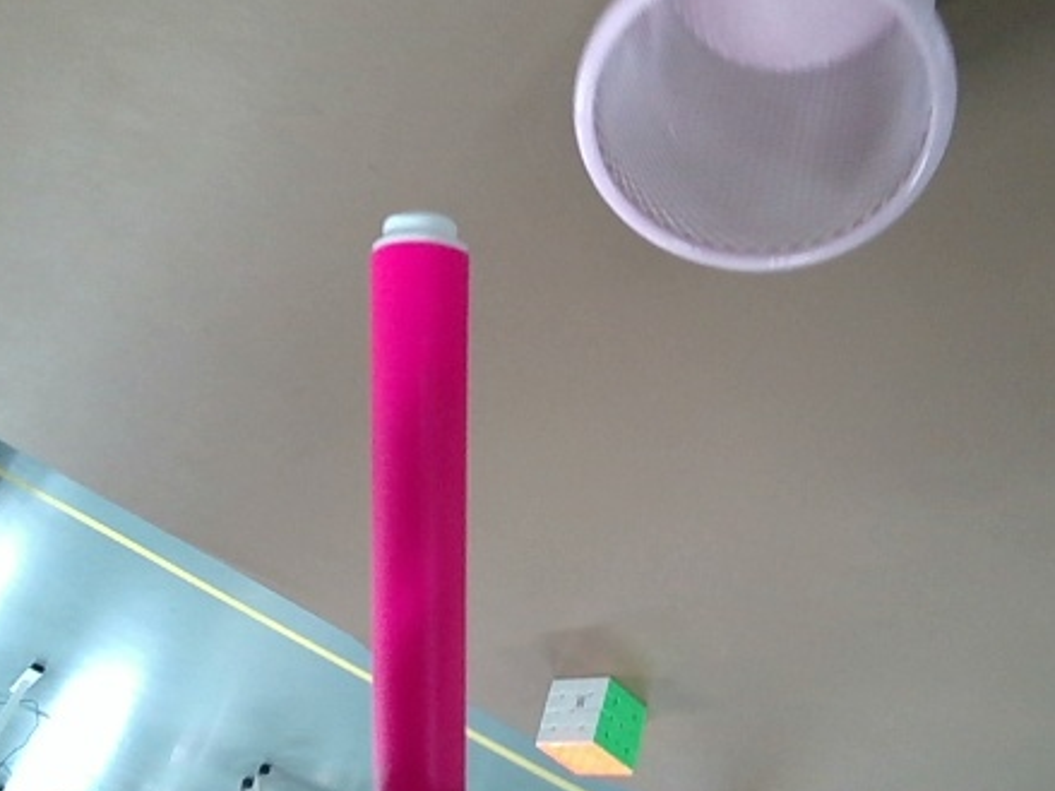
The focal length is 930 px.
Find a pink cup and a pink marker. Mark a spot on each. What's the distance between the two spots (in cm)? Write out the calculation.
Pink cup: at (770, 99), depth ~ 28.5 cm
Pink marker: at (419, 546), depth ~ 13.9 cm
Difference in the image plane ~ 16.4 cm
Depth difference = 28.5 - 13.9 = 14.6 cm
Total distance = sqrt(difference in the image plane**2 + depth difference**2) = sqrt(16.4**2 + 14.6**2) = 22.0 cm
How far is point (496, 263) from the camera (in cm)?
41.5
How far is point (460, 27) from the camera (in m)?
0.325
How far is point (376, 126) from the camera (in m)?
0.371
